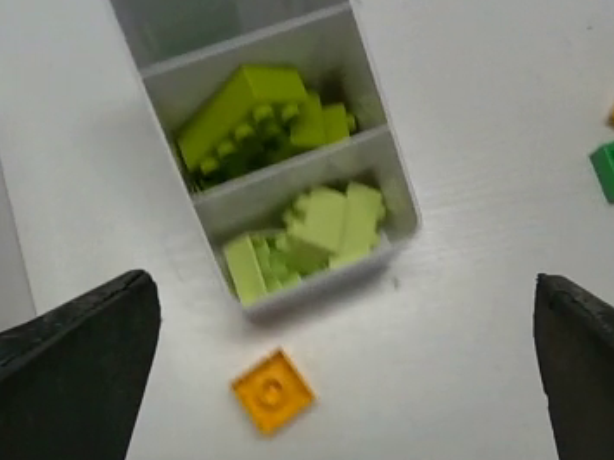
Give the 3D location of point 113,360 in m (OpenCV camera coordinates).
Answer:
(-0.035, 0.024, 0.129)

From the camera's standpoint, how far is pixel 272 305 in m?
0.334

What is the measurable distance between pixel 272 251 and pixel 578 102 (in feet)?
0.697

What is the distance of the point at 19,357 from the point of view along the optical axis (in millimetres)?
99

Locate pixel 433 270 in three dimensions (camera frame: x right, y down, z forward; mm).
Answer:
(71, 23, 377)

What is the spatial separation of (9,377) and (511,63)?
375mm

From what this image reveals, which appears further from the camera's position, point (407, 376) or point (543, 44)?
point (543, 44)

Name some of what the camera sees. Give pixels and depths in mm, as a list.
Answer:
- small orange lego (274, 391): 345 mm

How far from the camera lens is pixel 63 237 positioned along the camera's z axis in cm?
37.6

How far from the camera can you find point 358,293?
373mm

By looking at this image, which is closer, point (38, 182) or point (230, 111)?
point (230, 111)

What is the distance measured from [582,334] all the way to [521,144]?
30.4 centimetres

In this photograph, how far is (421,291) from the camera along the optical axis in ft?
1.228

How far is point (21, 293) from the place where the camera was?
35.3 cm

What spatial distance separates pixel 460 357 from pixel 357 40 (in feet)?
0.589

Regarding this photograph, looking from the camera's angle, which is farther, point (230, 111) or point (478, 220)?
point (478, 220)

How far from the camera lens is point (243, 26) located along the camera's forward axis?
0.357m

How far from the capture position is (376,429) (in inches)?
14.08
